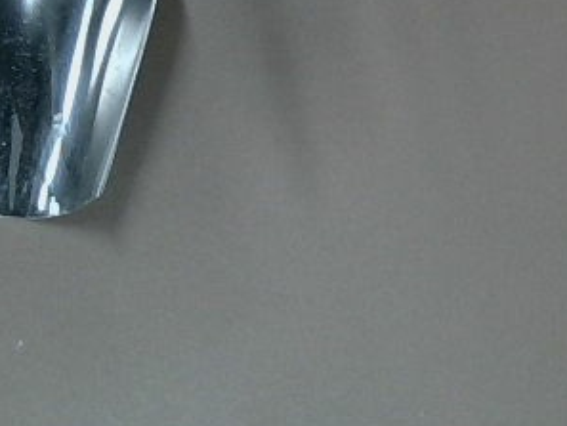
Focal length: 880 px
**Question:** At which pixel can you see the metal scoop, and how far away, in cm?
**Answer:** x=14, y=18, 28.6 cm

